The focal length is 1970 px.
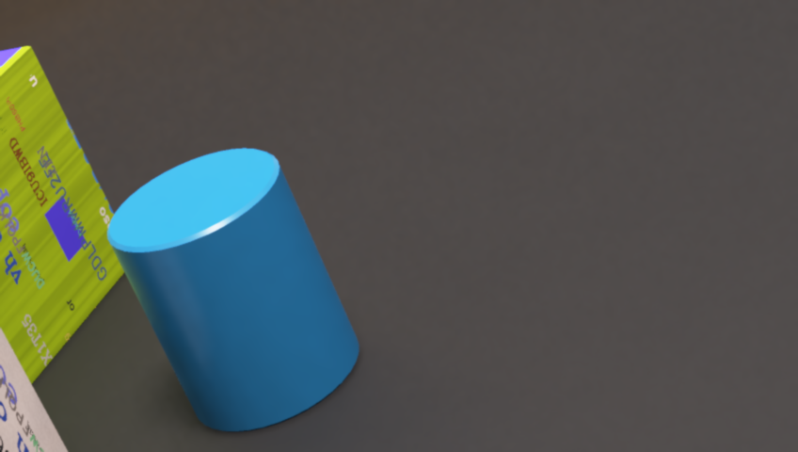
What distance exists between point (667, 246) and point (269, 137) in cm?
24.0

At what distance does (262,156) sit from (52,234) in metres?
0.133

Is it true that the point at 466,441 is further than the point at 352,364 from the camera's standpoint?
No

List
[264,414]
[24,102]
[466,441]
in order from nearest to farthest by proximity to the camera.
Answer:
[466,441]
[264,414]
[24,102]

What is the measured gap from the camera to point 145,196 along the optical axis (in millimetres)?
624

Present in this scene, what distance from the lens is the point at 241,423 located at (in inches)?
24.33

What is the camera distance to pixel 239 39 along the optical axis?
932 mm

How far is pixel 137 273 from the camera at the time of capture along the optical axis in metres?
0.600

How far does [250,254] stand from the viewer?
23.37 inches

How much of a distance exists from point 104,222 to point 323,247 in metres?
0.091

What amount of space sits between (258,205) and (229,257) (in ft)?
0.059

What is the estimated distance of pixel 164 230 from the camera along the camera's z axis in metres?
0.597

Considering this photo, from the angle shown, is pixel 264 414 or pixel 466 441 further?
pixel 264 414

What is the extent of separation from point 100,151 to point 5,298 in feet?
0.620

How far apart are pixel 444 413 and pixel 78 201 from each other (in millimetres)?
208

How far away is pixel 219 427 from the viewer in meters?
0.624

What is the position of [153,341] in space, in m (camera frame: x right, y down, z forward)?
(-0.087, 0.041, 0.697)

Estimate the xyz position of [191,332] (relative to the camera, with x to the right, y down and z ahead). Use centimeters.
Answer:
(-6.3, 3.3, 60.3)

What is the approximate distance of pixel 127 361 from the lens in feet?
2.268

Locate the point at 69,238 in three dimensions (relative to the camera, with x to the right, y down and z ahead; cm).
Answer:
(-12.1, 0.5, 72.7)

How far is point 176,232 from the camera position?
59.3 cm

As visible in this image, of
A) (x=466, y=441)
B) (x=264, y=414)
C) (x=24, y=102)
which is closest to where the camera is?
(x=466, y=441)
